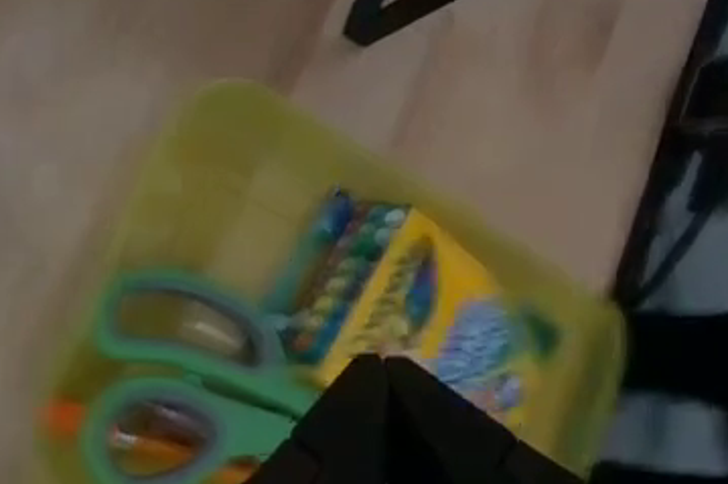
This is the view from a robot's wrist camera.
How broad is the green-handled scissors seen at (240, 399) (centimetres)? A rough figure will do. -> 7 cm
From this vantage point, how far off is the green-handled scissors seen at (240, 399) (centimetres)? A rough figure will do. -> 23 cm
